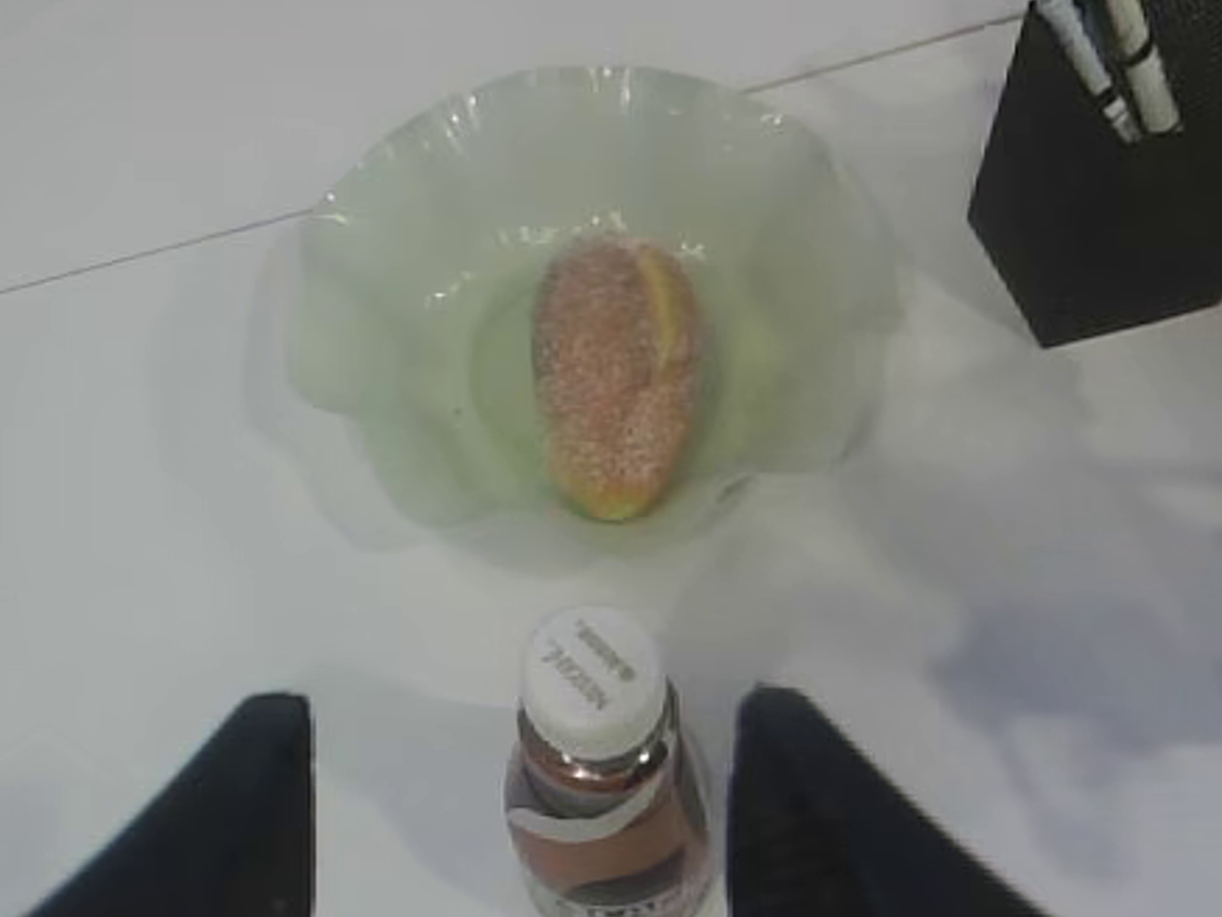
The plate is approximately 23 cm in width.
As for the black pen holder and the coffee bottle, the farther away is the black pen holder.
